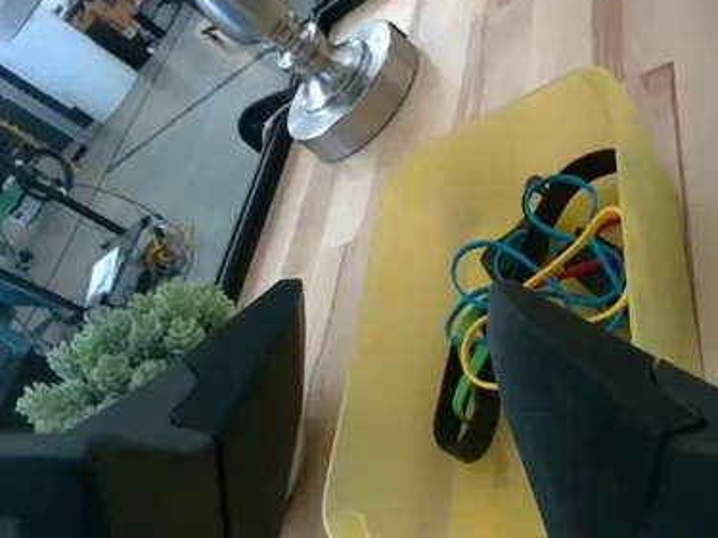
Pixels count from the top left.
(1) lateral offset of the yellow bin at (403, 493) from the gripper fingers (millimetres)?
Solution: Right by 15 mm
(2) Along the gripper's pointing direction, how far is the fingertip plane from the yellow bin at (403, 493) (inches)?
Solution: 4.1 in
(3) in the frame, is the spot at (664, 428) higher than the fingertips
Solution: No
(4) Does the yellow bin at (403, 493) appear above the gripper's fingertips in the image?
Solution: No
